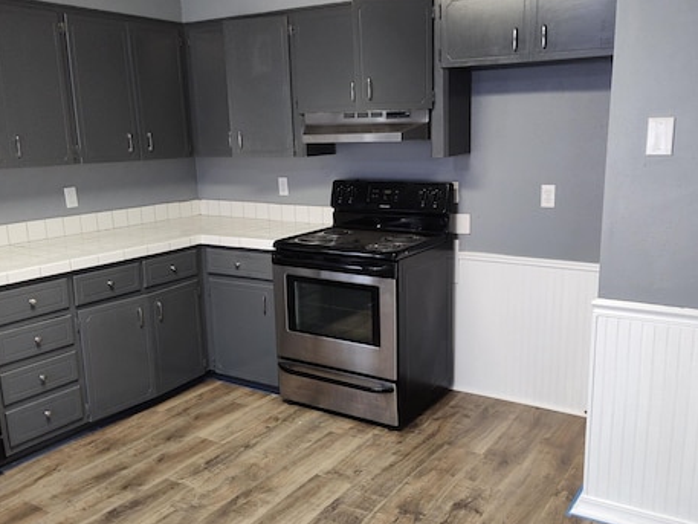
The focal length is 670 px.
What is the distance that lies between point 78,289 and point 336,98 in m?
1.71

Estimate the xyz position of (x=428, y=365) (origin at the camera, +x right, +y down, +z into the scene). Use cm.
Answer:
(44, 58, 367)

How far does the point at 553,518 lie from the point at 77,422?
2384 millimetres

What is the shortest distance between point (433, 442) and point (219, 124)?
2.49 meters

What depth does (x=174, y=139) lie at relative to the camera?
4.40 metres

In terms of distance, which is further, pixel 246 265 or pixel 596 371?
pixel 246 265

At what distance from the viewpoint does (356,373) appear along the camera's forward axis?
3.52 meters

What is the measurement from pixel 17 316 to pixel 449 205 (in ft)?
7.43

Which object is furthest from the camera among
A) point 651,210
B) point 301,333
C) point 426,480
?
point 301,333

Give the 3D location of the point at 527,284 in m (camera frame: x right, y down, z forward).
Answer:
(0.98, 0.13, 3.62)

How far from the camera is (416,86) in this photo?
11.3ft

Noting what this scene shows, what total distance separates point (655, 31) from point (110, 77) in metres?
2.96

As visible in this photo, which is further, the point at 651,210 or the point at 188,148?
the point at 188,148

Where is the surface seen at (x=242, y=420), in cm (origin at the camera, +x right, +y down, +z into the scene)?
(-59, 88, 365)

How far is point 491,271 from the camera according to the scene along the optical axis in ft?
12.2

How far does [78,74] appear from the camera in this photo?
3.77 m

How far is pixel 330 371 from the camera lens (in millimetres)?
3620

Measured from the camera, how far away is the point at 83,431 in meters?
3.55

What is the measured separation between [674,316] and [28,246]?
128 inches

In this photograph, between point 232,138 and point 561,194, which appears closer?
point 561,194

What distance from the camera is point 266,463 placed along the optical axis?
318 cm

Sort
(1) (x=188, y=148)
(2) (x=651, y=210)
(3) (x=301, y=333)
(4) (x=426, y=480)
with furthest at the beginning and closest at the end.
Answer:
(1) (x=188, y=148), (3) (x=301, y=333), (4) (x=426, y=480), (2) (x=651, y=210)

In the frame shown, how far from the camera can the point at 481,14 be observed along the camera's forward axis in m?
3.22
